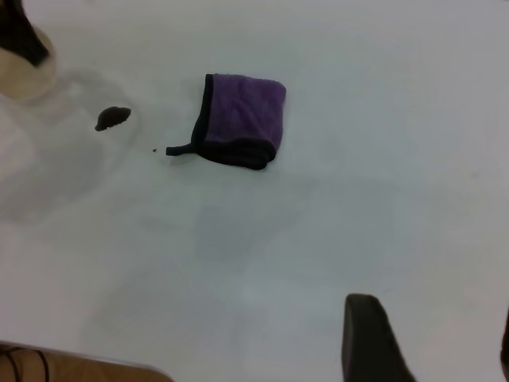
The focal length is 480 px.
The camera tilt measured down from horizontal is 59 degrees.
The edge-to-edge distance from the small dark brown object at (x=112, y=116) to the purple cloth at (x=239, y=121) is 8.0 centimeters.
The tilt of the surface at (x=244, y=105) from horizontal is 4 degrees.
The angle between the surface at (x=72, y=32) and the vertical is 90 degrees.
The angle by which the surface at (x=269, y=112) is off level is 24 degrees.
